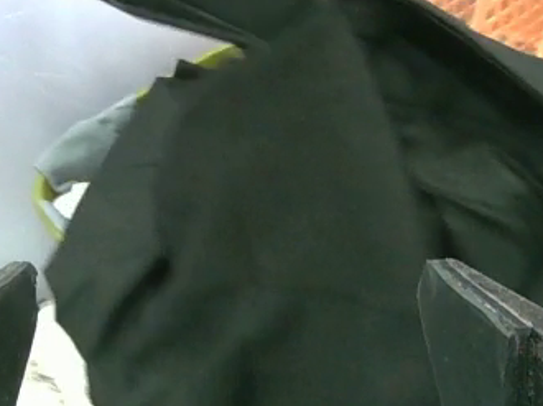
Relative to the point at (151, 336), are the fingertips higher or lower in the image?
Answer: Higher.
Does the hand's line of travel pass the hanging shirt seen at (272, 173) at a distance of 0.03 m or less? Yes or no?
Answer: No.
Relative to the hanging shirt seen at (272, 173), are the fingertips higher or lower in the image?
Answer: Lower.
